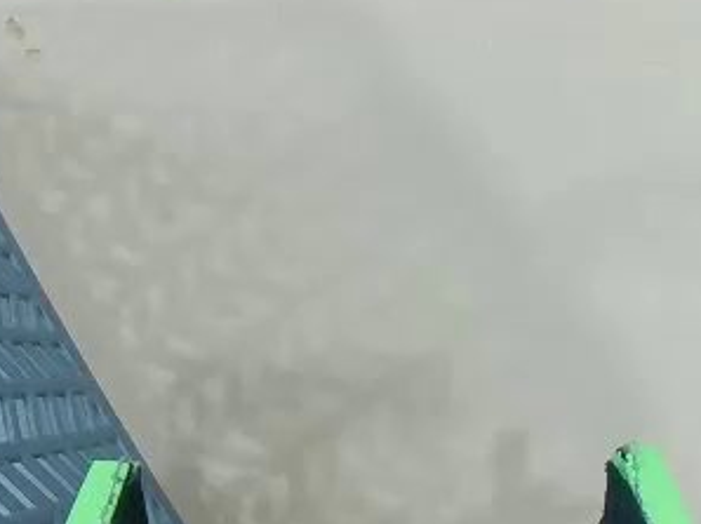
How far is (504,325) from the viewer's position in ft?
0.82

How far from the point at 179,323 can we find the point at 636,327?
13.9cm

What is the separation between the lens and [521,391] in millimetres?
248

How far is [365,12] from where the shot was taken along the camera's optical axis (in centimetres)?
26.5

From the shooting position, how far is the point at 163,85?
27.2 cm

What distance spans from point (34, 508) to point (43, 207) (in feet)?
0.41

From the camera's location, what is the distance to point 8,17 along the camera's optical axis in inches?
11.12

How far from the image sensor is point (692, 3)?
25.0cm

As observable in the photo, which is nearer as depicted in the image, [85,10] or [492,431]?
[492,431]

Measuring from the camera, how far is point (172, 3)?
0.27 meters

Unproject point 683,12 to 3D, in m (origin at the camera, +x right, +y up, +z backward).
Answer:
(0.107, 0.078, -0.250)

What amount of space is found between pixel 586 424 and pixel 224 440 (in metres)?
0.11

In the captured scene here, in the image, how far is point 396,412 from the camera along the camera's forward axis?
9.95 inches

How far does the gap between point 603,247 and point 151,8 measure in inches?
6.57

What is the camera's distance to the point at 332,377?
256 mm

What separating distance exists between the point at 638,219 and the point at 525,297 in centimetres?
4.2

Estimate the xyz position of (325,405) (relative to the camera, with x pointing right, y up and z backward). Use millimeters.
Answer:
(-7, -43, -256)

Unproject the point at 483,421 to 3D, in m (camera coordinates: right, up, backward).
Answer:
(0.039, -0.048, -0.249)

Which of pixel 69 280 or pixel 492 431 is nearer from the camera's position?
pixel 492 431

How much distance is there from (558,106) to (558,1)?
35mm
